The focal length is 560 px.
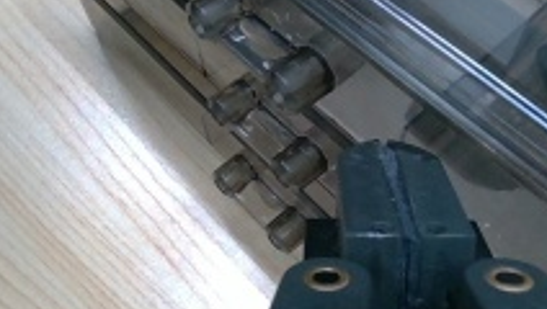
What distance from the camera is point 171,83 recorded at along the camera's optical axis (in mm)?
192

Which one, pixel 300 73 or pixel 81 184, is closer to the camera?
pixel 300 73

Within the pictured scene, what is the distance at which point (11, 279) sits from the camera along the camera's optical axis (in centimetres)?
18.9

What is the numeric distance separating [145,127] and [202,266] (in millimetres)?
60

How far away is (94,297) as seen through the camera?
0.183m

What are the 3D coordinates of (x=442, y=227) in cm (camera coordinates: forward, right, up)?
(7.5, 2.3, -1.0)

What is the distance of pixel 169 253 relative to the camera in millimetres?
189

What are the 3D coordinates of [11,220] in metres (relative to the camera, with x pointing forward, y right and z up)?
(0.199, -0.087, -0.022)

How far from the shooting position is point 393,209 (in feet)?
0.263

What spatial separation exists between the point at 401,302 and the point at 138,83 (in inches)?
6.71

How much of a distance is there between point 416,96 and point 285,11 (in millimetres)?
35

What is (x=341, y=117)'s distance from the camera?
9.9 centimetres

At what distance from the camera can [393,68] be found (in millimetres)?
85

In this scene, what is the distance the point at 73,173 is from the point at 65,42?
6.3cm

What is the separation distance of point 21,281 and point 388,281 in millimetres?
148

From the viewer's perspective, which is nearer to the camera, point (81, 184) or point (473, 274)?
point (473, 274)

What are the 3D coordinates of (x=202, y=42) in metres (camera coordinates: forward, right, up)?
(0.156, -0.019, 0.031)

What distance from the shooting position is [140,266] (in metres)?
0.187

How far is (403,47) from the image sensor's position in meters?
0.092

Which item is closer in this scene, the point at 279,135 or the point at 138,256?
the point at 279,135

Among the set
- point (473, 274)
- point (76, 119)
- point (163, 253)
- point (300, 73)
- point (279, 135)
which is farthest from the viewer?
point (76, 119)

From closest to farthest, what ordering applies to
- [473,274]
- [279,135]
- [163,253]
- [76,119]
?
[473,274] < [279,135] < [163,253] < [76,119]

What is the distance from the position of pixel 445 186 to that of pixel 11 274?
15.7cm
